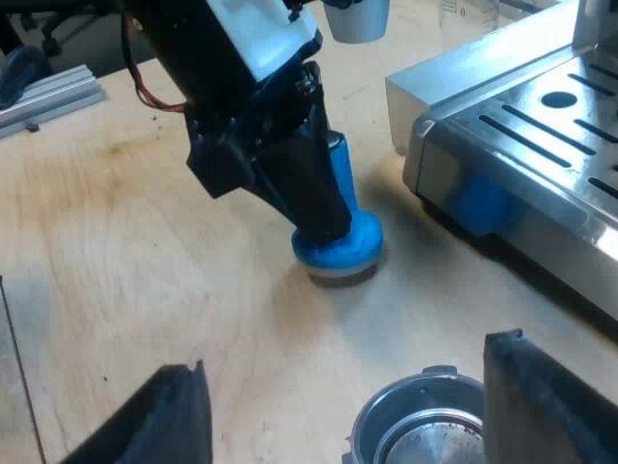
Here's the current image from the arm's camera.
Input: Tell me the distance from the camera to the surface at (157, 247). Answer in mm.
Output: 439 millimetres
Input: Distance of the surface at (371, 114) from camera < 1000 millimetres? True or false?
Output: true
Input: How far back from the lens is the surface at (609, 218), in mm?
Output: 300 millimetres
